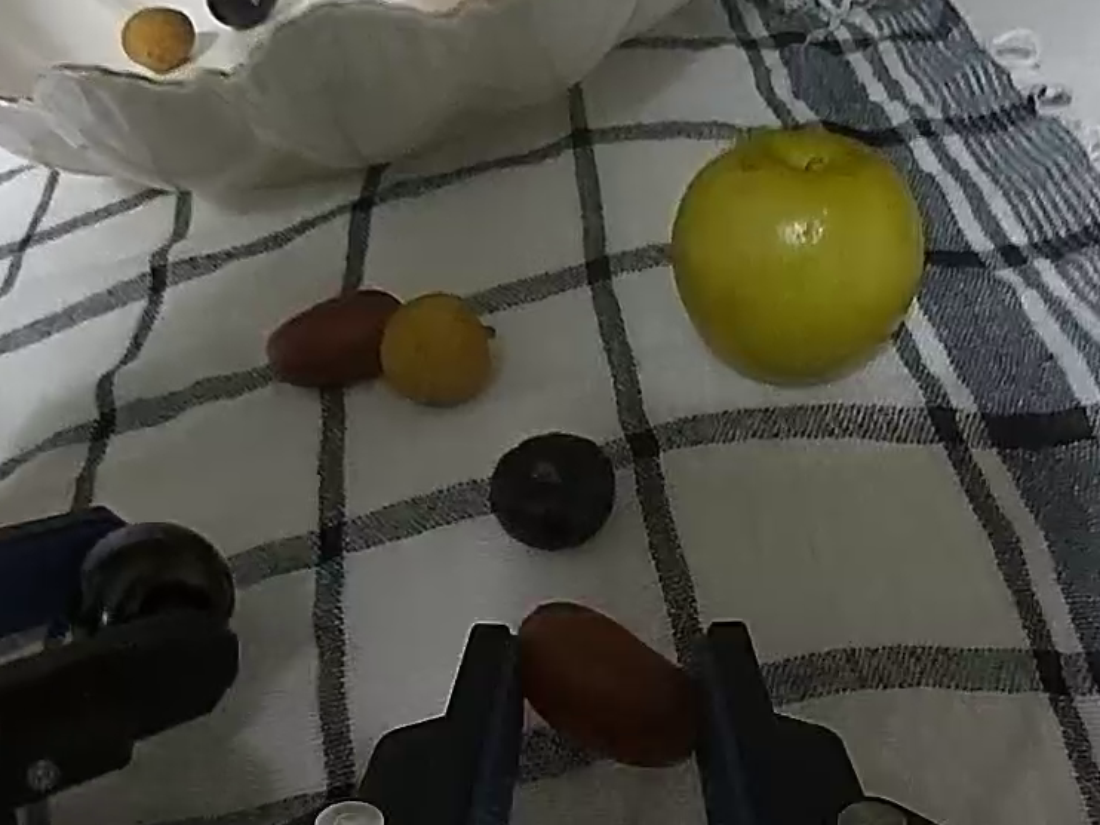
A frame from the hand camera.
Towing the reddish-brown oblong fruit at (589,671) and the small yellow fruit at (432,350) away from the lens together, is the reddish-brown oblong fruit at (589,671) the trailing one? yes
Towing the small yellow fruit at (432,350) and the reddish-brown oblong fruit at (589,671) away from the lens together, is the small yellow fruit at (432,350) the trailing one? no
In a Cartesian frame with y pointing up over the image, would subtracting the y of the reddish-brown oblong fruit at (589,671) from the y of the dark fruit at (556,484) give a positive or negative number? positive
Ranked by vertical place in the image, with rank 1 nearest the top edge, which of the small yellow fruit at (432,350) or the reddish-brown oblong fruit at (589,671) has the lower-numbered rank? the small yellow fruit
